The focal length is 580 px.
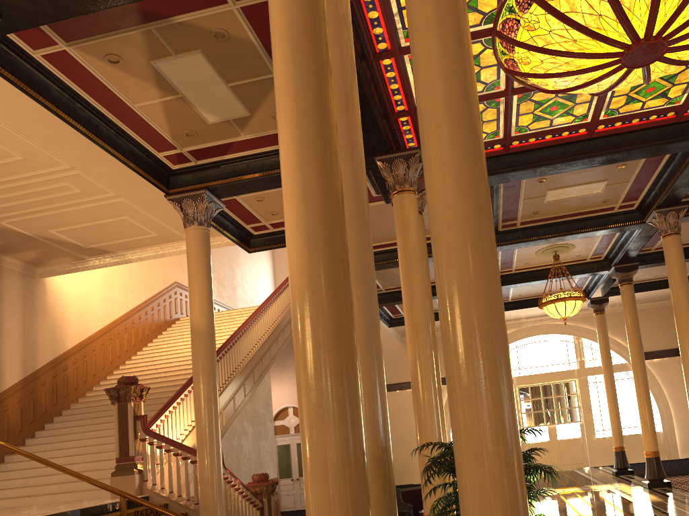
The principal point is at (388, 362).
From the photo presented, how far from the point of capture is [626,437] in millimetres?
23216

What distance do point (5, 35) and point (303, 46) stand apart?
13.7 feet

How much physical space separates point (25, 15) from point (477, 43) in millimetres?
4386

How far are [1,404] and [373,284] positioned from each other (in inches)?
397

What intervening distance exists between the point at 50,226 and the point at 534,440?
1894cm

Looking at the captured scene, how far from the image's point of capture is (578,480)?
62.0 feet

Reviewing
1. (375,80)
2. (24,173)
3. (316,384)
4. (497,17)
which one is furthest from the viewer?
(24,173)

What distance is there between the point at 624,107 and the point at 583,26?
287 cm

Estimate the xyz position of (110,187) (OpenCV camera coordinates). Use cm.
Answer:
(-442, -274, 914)

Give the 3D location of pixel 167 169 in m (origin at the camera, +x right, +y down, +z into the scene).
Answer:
(-3.27, -2.79, 8.47)

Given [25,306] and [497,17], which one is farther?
[25,306]

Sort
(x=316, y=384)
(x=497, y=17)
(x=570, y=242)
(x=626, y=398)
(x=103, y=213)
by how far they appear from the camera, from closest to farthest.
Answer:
(x=316, y=384), (x=497, y=17), (x=103, y=213), (x=570, y=242), (x=626, y=398)

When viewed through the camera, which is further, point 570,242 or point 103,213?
point 570,242

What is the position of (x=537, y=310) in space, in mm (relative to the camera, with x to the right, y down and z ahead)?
(5716, -2030, 22801)

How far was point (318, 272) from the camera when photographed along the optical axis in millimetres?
3172

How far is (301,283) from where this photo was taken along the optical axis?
319 centimetres

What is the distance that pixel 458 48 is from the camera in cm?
320

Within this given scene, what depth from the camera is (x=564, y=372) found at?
23916 millimetres

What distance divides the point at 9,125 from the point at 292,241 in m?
6.28

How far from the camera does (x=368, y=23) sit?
5.99 m

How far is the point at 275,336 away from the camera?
49.1ft

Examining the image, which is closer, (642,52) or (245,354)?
(642,52)

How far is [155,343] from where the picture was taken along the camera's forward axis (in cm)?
1599
